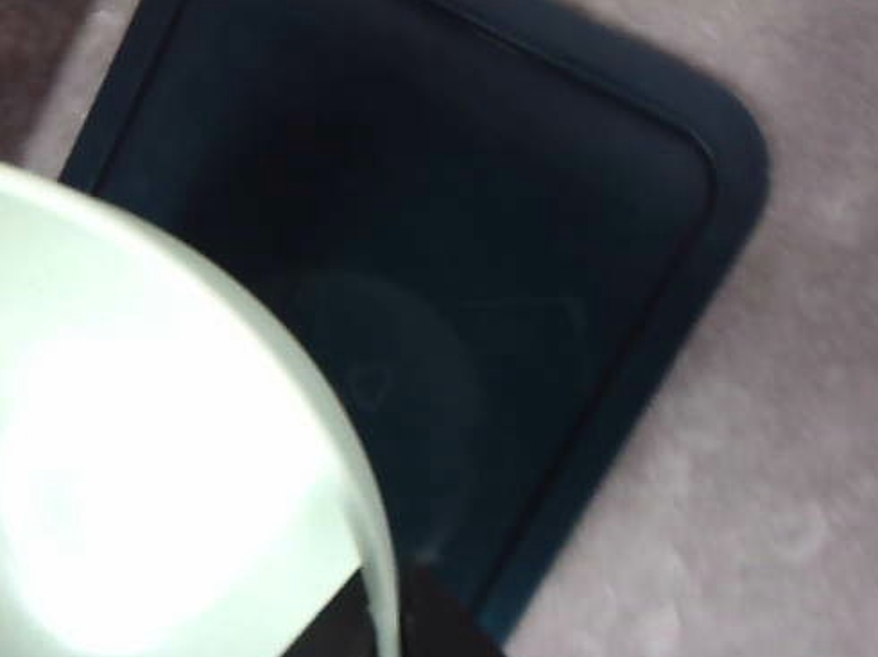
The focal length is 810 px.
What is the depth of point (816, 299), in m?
0.190
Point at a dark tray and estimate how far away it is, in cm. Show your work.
Location: (486, 199)
Edges: (114, 66), (652, 388)
Size in the image = sqrt((652 - 114)**2 + (388 - 66)**2) = 627 px
Real size ~ 15.6 cm
Distance from the camera = focal length * real size / size in the image = 810 * 15.6 / 627 = 20.2 cm
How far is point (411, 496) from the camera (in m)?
0.205
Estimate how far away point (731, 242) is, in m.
0.186
